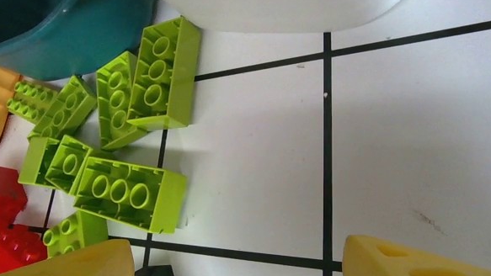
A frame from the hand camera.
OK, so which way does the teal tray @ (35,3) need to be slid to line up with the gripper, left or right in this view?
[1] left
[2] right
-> 2
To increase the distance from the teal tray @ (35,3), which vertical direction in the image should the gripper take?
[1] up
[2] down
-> 2
